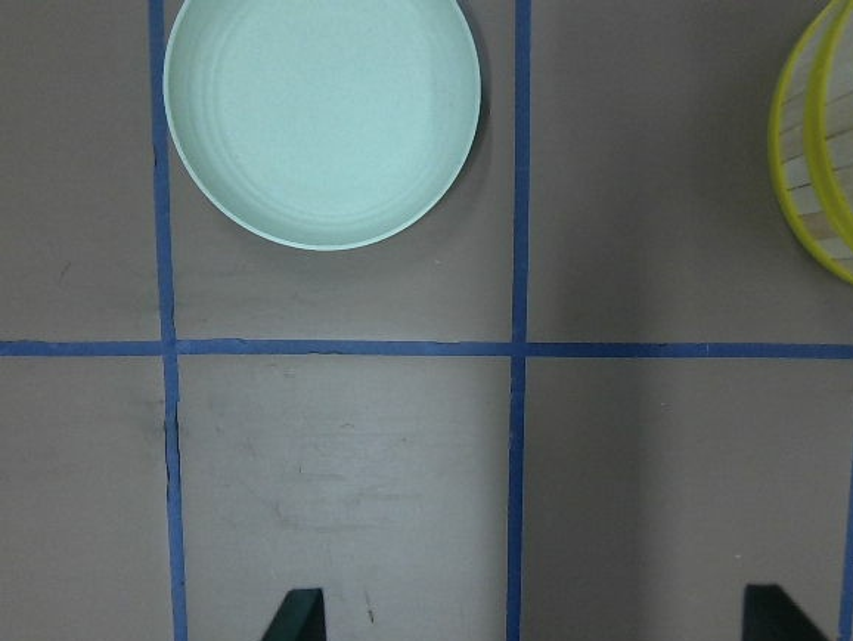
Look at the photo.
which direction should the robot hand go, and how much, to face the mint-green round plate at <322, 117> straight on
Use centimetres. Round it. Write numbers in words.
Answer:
eleven centimetres to the left; eighteen centimetres up
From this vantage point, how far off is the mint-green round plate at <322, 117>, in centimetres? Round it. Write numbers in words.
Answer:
forty-five centimetres
